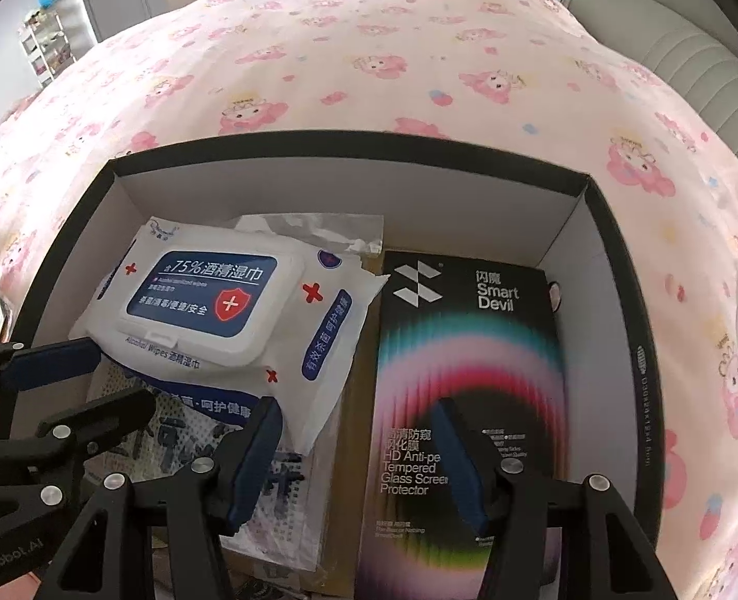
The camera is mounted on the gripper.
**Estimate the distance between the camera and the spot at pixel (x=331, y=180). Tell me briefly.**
Close to 16.2cm.

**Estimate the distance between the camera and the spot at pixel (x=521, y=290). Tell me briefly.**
Close to 16.9cm.

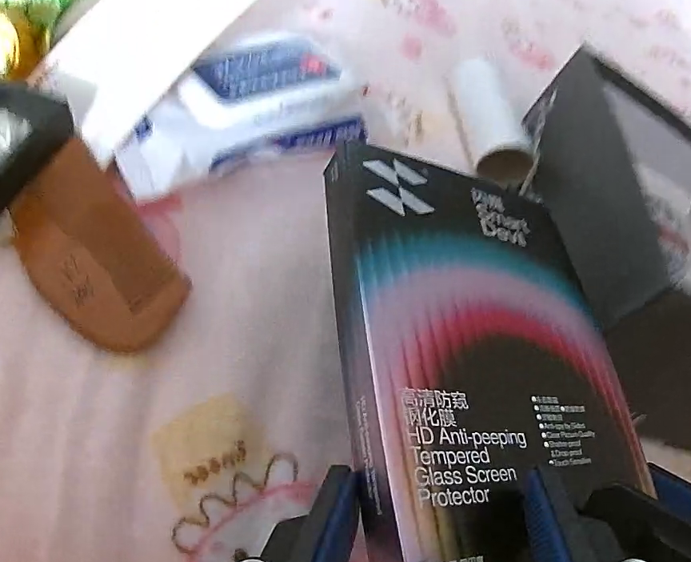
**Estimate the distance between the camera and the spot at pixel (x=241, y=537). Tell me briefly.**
Close to 16.1cm.

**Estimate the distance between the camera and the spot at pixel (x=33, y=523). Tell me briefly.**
Close to 13.4cm.

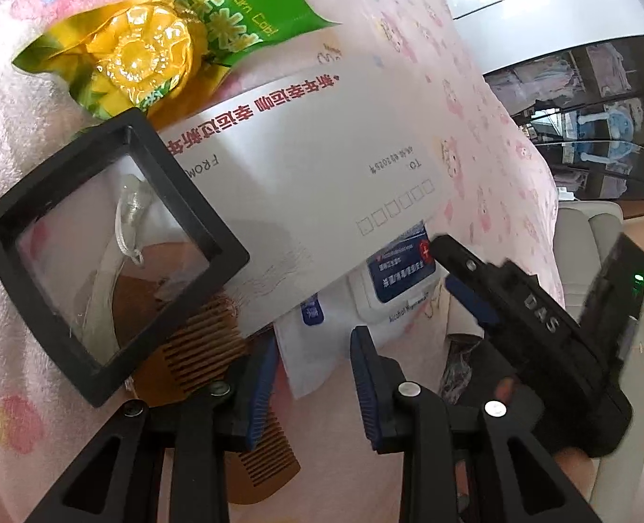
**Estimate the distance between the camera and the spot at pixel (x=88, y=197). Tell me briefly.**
Close to 7.4cm.

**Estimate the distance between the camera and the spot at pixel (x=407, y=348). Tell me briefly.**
Close to 20.3cm.

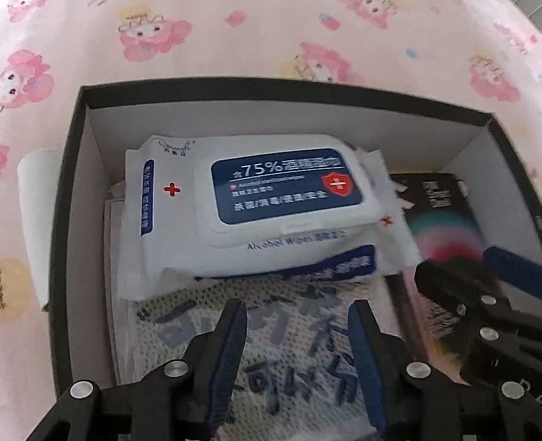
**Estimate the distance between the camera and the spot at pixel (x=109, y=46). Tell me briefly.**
Close to 25.8cm.

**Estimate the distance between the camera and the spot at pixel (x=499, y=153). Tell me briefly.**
Close to 21.3cm.

